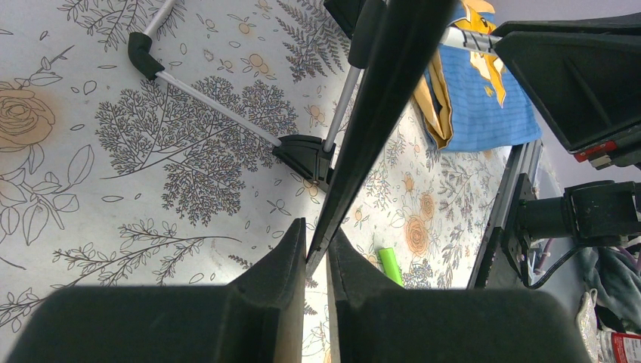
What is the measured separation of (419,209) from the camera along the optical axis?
1.121 ft

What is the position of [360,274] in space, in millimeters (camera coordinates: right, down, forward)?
(10, 23, 83)

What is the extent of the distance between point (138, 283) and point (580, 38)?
25.6cm

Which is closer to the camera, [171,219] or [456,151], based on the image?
[171,219]

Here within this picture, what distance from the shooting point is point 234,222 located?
200 millimetres

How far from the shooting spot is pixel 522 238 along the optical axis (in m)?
0.503

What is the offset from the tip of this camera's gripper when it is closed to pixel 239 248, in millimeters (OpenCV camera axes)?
(-48, 20, 50)

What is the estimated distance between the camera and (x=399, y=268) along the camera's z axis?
29.5 centimetres

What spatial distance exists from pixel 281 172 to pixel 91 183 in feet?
0.370

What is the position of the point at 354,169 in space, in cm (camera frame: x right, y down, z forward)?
(0.6, -0.3, 6.3)

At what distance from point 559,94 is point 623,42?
0.033m

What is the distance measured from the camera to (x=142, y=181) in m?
0.169

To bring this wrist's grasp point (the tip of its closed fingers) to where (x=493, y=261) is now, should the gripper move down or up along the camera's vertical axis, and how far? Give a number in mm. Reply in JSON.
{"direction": "down", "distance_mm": 81}

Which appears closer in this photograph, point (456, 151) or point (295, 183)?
point (295, 183)

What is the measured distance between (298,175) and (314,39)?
12.7cm

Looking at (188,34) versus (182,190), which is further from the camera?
(188,34)

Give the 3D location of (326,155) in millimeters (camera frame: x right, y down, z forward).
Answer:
(4, -23, 251)

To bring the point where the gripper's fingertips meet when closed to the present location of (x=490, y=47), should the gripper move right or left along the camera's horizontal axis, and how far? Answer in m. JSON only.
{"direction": "right", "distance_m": 0.098}

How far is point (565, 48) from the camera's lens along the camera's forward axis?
0.558 ft

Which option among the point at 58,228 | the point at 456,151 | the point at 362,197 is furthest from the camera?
the point at 456,151

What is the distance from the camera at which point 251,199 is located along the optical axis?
0.211 m

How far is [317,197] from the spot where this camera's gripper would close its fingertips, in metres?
0.100

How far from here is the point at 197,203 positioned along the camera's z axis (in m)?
0.187

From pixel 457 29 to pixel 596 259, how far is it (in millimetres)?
836

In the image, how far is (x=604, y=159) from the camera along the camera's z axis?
7.43 inches

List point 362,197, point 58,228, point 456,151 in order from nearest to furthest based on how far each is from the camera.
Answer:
point 58,228 < point 362,197 < point 456,151

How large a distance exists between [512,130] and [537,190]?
0.493 ft
